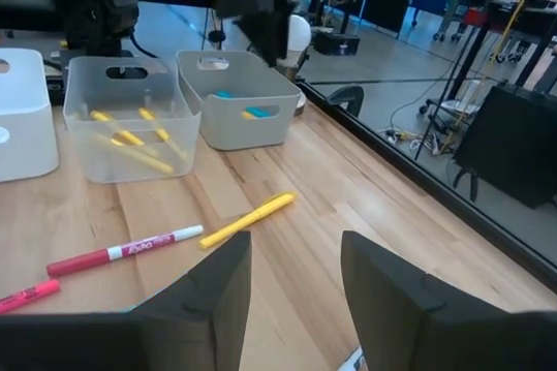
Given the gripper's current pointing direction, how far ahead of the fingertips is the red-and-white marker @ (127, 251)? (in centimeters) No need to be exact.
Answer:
16 cm
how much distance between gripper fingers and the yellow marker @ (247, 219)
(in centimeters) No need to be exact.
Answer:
25 cm
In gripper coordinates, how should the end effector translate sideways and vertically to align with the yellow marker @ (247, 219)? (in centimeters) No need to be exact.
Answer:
3 cm left and 10 cm down
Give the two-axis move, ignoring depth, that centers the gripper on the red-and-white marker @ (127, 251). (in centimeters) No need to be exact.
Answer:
14 cm left and 10 cm down
